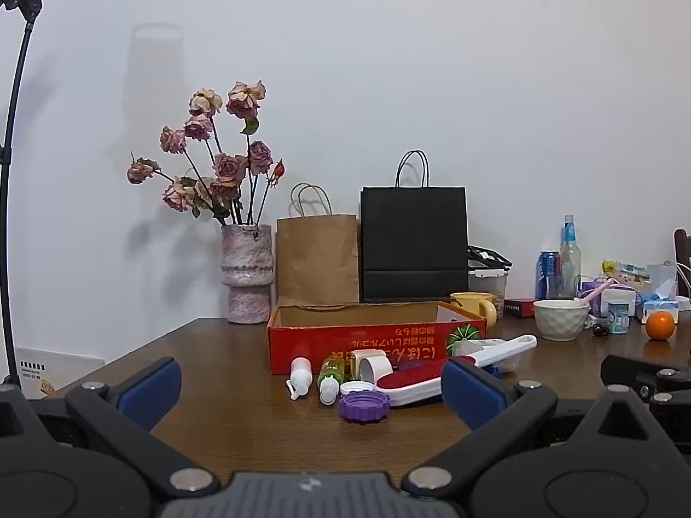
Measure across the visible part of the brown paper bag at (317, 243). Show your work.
Physical span ≈ 20.4 cm
Edges: (276, 245), (357, 243)
Span in pixels = √((357 − 276)² + (245 − 243)²) = 81 px
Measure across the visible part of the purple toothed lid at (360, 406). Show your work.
Physical span ≈ 5.1 cm
Edges: (339, 406), (389, 406)
Span in pixels = 389 − 339 = 50 px
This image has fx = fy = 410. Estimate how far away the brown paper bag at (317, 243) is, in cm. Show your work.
Depth = focal length × physical span / span in pixels = 410 × 20.4 / 81 = 103.3 cm
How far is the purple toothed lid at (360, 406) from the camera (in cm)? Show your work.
Depth = focal length × physical span / span in pixels = 410 × 5.1 / 50 = 41.8 cm
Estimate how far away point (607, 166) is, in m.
0.970
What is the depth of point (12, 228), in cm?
112.4
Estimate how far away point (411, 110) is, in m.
1.019
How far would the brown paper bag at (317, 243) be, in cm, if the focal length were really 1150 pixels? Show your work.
Depth = focal length × physical span / span in pixels = 1150 × 20.4 / 81 = 289.6 cm
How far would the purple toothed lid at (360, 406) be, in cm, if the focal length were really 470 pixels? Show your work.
Depth = focal length × physical span / span in pixels = 470 × 5.1 / 50 = 47.9 cm
